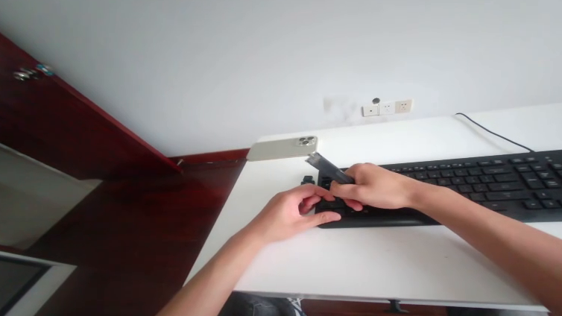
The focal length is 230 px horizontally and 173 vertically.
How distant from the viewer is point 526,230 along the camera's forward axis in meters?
0.172

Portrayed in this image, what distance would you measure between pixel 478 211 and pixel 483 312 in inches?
11.49

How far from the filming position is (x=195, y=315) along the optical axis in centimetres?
25.8

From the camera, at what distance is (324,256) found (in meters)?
0.275

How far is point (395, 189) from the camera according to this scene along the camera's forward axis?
24.6cm

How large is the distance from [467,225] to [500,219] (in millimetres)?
33

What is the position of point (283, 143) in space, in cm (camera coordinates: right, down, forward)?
(0.9, -4.1, 54.8)

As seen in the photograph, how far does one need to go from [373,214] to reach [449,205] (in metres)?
0.113

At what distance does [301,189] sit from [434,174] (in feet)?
0.685

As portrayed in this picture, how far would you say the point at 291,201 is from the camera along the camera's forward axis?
32.0 centimetres

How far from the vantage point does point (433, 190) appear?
0.749 ft

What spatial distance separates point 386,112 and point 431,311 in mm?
1219

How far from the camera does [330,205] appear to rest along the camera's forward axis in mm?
341

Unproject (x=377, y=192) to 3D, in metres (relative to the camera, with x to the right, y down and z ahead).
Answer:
(0.113, 0.052, 0.250)

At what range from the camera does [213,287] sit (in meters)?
0.273

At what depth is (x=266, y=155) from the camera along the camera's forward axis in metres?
0.540

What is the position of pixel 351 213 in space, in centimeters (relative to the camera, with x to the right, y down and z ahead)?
(10.3, 10.8, 31.6)

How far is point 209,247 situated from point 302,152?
0.973 feet
